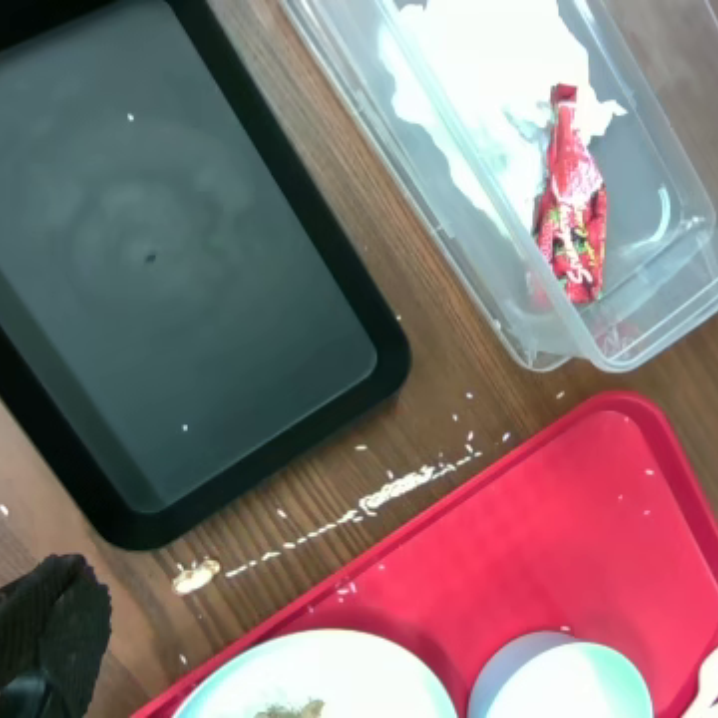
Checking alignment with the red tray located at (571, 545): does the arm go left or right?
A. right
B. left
A.
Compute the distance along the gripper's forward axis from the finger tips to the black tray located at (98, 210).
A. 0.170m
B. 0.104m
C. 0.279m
C.
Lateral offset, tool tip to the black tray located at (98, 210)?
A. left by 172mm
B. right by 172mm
A.
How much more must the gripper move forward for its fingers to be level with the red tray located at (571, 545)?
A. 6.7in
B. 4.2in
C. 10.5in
C.
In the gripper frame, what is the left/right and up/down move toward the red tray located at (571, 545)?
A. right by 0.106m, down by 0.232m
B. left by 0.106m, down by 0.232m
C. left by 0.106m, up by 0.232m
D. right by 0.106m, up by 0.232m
A.
